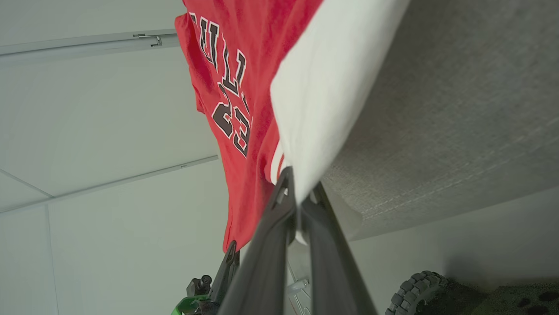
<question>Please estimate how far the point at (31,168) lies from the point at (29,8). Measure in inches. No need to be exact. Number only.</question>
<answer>28</answer>
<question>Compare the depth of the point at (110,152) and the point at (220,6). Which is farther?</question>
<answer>point at (110,152)</answer>
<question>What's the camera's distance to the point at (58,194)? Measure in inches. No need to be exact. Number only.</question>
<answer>48</answer>
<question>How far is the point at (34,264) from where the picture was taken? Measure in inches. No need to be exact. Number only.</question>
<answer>42</answer>
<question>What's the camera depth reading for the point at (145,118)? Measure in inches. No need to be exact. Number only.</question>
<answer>41</answer>
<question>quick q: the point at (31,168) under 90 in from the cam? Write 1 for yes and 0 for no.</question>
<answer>1</answer>
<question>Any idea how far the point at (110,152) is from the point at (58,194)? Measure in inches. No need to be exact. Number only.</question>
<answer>16</answer>
